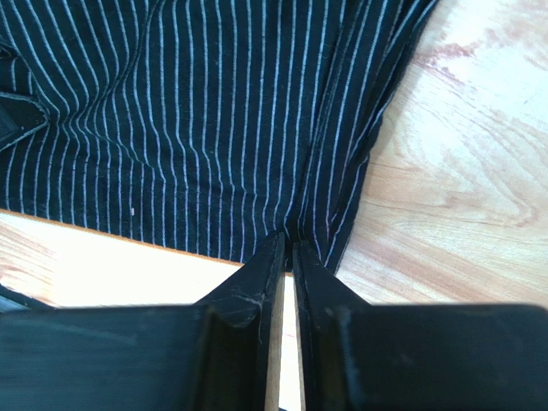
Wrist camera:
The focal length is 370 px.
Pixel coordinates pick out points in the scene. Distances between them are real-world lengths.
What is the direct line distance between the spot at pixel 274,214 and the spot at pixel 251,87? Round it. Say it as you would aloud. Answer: two inches
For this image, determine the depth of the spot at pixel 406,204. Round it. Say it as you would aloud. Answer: six inches
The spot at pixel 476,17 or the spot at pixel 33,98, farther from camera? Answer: the spot at pixel 33,98
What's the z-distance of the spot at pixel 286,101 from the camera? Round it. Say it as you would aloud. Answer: five inches
